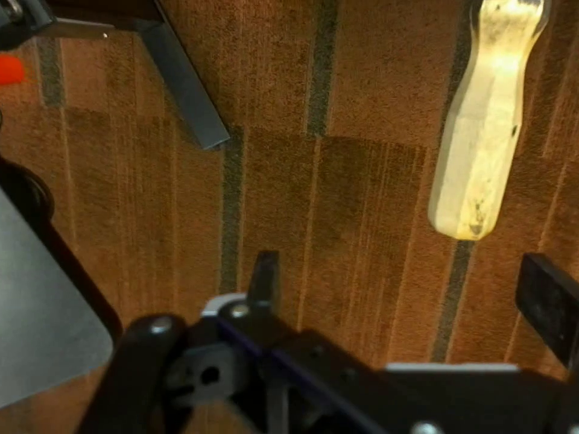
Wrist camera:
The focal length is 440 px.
[request] Locate a wooden handle and estimate the distance from the camera (cm).
[reply] column 480, row 138, 21.2 centimeters
